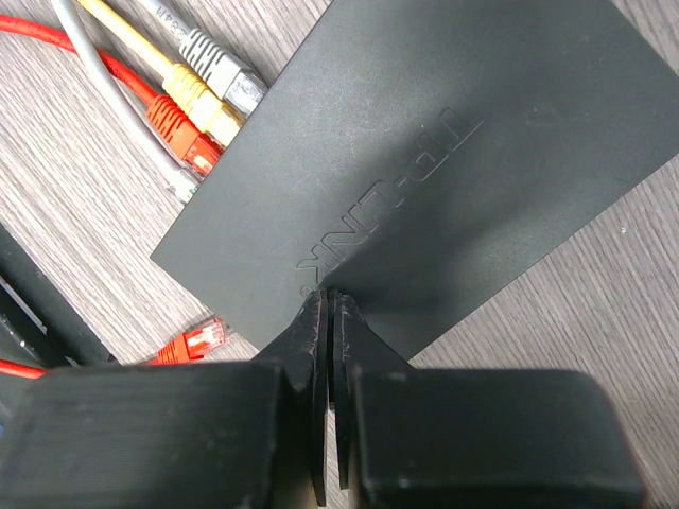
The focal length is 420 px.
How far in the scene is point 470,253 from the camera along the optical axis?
0.14m

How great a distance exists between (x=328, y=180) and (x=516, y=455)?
117 millimetres

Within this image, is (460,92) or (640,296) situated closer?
(460,92)

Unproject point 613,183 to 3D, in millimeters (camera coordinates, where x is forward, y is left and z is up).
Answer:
(122, -81, 21)

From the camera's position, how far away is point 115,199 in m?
0.19

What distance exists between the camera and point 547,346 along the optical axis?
17.5 cm

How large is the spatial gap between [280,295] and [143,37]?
0.11 m

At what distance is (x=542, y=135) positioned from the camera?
121 millimetres

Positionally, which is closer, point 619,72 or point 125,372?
point 125,372

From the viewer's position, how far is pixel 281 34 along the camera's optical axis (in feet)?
0.50

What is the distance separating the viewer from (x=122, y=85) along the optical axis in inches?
6.56

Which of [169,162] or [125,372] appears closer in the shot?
[125,372]

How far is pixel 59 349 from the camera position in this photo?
0.769 feet

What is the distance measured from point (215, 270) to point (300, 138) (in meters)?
0.06

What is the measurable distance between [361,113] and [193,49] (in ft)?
0.21

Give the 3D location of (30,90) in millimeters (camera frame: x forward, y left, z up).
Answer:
(175, 132, 69)

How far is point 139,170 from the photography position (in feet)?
0.59
